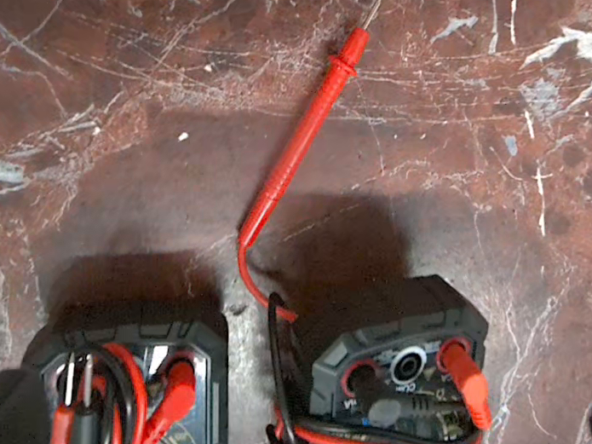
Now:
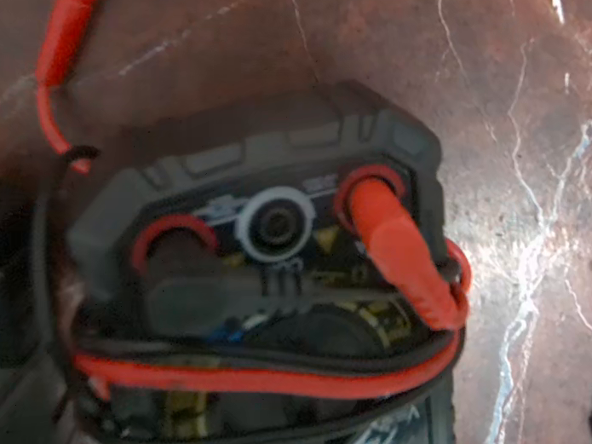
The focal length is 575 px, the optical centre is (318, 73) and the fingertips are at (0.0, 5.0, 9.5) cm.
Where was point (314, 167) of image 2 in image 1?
[431, 337]
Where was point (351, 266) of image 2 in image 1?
[437, 388]
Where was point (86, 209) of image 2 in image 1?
[323, 352]
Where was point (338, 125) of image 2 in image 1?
[443, 314]
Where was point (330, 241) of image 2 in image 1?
[430, 375]
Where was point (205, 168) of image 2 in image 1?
[382, 334]
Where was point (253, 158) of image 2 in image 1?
[404, 331]
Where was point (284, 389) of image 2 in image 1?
out of view
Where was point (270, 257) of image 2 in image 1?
[401, 382]
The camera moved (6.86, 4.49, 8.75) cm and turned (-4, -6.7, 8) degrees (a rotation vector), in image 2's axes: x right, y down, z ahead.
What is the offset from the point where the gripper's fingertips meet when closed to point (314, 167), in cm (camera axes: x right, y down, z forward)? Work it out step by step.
In image 1: (431, 337)
Lens distortion: small
With the camera's turn undone = (431, 337) rotated by (4, 6.7, -8) degrees = (532, 275)
Parallax in x = 532 - 314 = 218 px
Pixels from centre = 532 - 318 = 214 px
Depth = (focal length · move right - pixels from centre · move ahead) / parallax = (575 · 6.86 - 214 · 8.75) / 218 = (3944.5 - 1872.5) / 218 = 2072 / 218 = 9.5 cm
Right of the camera = (x - centre x) · depth / focal length = (314 - 318) · 9.5 / 575 = -0.1 cm
Down from the camera = (y - centre y) · depth / focal length = (167 - 73) · 9.5 / 575 = 1.6 cm
From the fingertips = (right, down, depth) - fingertips = (-0.1, 1.6, 9.5) - (0.0, 5.0, 9.5) = (-0.1, -3.4, 0.0) cm
Is that point where the fingertips would close? no
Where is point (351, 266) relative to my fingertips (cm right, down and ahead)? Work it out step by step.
In image 1: (437, 388)
Lens distortion: small
With the camera's turn undone = (437, 388) rotated by (4, 6.7, -8) degrees = (544, 324)
Parallax in x = 544 - 351 = 193 px
Pixels from centre = 544 - 318 = 226 px
Depth = (focal length · move right - pixels from centre · move ahead) / parallax = (575 · 6.86 - 226 · 8.75) / 193 = (3944.5 - 1977.5) / 193 = 1967 / 193 = 10.2 cm
Right of the camera ≈ 0.6 cm
Down from the camera ≈ 3.2 cm
From the fingertips = (right, down, depth) - fingertips = (0.6, 3.2, 10.2) - (0.0, 5.0, 9.5) = (0.6, -1.8, 0.7) cm
Is that point where the fingertips would close? maybe
